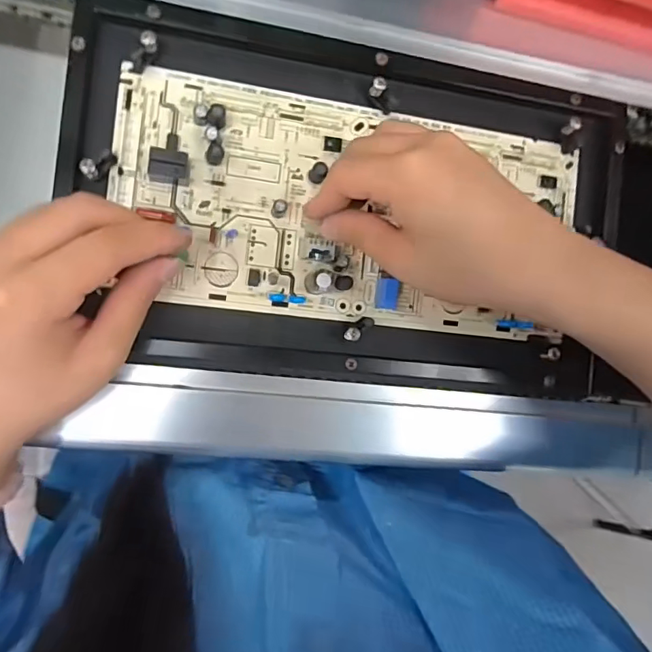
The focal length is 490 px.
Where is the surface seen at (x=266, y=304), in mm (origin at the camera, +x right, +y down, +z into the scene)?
(-35, -13, 283)

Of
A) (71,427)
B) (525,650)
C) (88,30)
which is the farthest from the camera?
(71,427)

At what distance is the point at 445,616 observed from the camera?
21.6 centimetres

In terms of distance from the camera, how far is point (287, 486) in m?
0.296

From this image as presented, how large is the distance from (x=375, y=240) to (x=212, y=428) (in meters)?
0.388

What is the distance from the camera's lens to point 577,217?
13.01 inches

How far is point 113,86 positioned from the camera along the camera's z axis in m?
0.259

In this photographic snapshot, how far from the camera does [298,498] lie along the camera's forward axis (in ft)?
0.930

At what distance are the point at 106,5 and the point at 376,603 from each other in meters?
0.326

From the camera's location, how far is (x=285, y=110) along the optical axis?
0.926ft

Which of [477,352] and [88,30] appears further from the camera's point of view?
[477,352]

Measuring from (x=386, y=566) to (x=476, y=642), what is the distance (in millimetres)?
48

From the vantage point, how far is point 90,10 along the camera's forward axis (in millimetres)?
246

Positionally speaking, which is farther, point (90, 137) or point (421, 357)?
point (421, 357)

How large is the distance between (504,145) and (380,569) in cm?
26.0

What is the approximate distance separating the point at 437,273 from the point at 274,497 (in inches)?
6.14

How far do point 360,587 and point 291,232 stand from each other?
188 millimetres

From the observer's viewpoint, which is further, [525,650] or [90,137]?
[90,137]

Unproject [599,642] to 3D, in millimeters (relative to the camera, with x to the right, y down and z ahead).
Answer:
(107, 125, 203)

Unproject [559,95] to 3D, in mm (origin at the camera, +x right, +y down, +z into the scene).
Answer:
(148, -147, 316)

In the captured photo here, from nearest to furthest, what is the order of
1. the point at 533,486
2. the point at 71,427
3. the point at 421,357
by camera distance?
the point at 421,357 < the point at 71,427 < the point at 533,486

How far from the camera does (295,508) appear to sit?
10.70 inches

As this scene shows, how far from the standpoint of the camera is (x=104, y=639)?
215 mm
